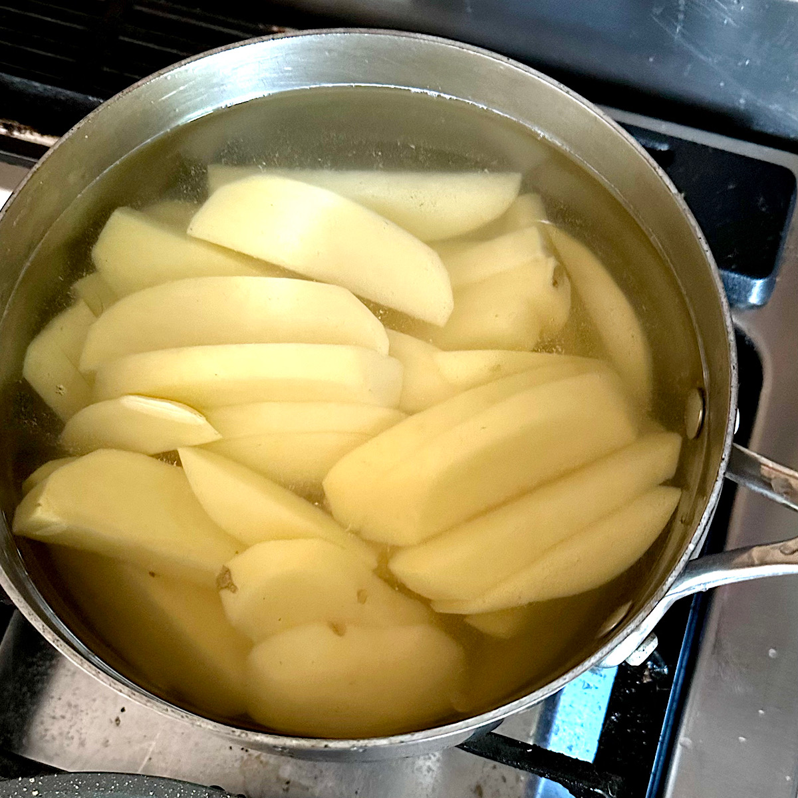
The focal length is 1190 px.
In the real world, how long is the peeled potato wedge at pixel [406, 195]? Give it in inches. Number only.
3.6
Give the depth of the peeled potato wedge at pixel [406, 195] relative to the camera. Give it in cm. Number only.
35.9
